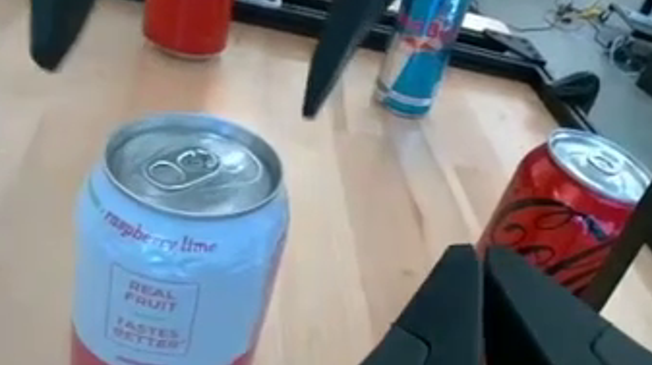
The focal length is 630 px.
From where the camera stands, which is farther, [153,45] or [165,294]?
[153,45]

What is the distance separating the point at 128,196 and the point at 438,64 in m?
0.372

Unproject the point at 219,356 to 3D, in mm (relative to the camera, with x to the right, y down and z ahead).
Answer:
(-32, 54, 202)

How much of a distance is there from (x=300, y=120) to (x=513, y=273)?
39.8 cm

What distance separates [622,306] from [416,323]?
372 millimetres

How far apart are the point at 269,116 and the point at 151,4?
129 mm

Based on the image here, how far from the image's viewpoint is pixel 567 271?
10.61 inches

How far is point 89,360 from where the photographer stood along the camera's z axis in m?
0.206

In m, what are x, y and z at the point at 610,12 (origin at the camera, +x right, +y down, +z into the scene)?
(1.791, -1.077, 3.739)

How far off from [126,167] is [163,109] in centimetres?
27.5

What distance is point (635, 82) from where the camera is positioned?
339.3cm

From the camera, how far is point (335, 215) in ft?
1.311

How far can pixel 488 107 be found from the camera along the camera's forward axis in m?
0.587

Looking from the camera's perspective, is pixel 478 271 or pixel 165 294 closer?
pixel 478 271

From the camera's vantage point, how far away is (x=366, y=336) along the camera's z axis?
0.325 meters

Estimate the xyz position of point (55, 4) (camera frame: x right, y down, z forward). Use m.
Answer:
(-0.077, -0.051, 0.192)

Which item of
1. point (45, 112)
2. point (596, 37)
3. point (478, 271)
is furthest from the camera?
point (596, 37)

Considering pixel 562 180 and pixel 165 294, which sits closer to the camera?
pixel 165 294

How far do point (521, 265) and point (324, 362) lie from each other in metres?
0.228

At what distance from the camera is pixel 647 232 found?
0.643 feet

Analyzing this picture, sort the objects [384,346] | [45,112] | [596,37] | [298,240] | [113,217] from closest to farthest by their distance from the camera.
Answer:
[384,346] < [113,217] < [298,240] < [45,112] < [596,37]

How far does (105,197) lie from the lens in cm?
18.1

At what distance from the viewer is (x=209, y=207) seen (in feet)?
0.589
